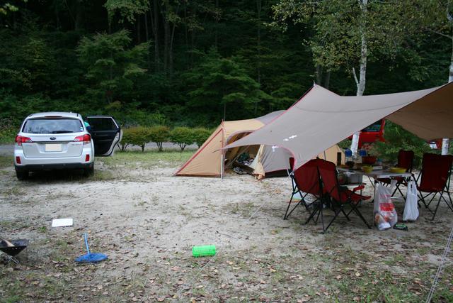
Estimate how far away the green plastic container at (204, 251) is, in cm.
435.9
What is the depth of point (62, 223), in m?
5.43
